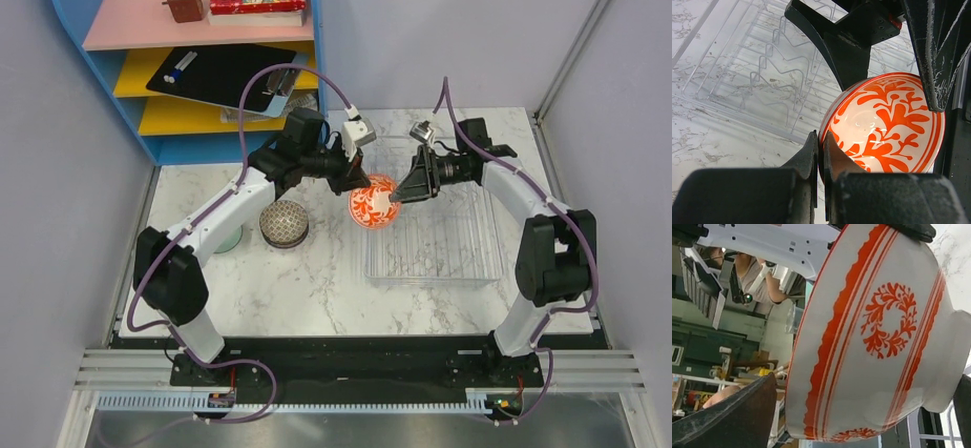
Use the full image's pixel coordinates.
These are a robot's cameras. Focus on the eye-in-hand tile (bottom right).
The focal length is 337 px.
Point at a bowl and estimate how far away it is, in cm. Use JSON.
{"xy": [878, 328], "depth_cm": 11.5}
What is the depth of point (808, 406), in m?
0.121
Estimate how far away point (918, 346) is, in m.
0.123
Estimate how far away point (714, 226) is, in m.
0.471
